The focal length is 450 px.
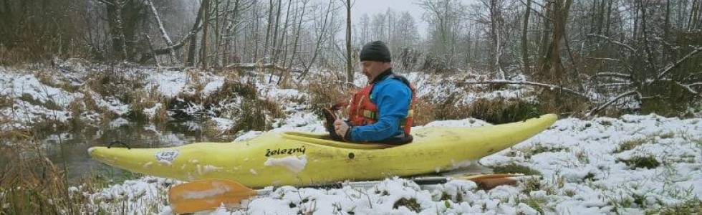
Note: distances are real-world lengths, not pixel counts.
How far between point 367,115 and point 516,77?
25.2 feet

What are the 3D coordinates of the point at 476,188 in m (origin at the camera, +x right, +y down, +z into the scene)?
(0.90, 0.58, 3.24)

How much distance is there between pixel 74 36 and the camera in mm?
13188

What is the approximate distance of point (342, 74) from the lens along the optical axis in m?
10.9

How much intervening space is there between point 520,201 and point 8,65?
11.3 metres

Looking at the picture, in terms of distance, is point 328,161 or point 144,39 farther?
point 144,39

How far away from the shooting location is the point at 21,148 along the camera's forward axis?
2.92 m

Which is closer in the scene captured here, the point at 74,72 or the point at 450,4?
the point at 74,72

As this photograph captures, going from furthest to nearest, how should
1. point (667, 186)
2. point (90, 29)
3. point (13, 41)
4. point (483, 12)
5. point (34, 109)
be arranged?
point (483, 12)
point (90, 29)
point (13, 41)
point (34, 109)
point (667, 186)

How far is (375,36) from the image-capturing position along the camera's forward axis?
7056 cm

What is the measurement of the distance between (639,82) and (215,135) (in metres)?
7.42

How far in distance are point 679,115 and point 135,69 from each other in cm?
1206

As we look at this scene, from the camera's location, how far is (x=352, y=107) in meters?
3.99

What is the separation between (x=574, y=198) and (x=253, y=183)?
2247 mm

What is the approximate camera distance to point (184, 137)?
8141mm

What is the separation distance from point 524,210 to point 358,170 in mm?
1324

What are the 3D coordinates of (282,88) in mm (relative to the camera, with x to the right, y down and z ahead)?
(-1765, -490, 11648)

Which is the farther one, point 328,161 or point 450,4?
point 450,4

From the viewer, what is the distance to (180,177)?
3.43 metres

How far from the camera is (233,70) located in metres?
12.8

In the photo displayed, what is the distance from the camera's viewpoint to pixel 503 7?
15508mm

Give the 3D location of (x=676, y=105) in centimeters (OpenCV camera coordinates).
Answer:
(503, -3, 698)

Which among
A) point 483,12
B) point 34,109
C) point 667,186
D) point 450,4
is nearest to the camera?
point 667,186
